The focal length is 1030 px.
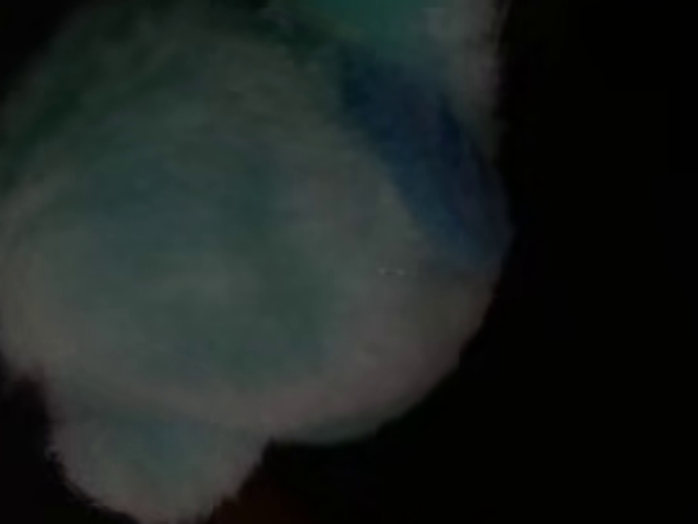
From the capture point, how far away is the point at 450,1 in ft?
0.25

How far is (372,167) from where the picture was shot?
0.247ft

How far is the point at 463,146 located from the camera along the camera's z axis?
7.7cm

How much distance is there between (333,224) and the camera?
75mm

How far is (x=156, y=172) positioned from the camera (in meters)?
0.07

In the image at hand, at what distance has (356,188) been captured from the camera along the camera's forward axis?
0.246ft

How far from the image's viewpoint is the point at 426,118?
7.7 cm
